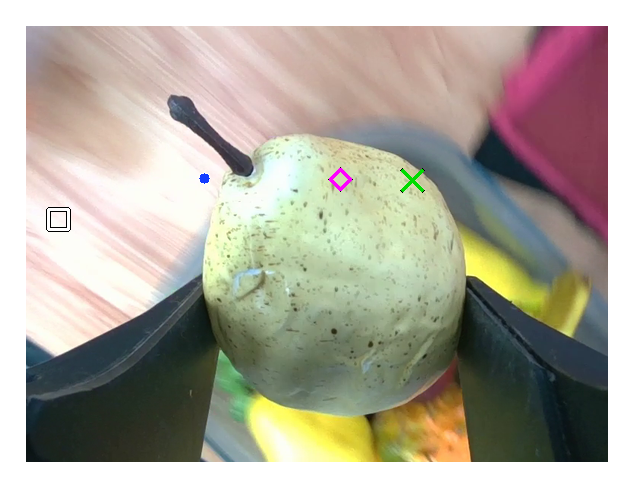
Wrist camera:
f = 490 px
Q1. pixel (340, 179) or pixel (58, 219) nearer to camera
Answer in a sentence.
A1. Between pixel (340, 179) and pixel (58, 219), the one closer to the camera is pixel (340, 179).

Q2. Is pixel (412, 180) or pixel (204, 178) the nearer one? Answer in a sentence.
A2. From the camera's viewpoint, the closer of pixel (412, 180) and pixel (204, 178) is pixel (412, 180).

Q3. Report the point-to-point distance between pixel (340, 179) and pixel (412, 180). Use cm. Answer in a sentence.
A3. The straight-line distance between pixel (340, 179) and pixel (412, 180) is 2.2 centimetres.

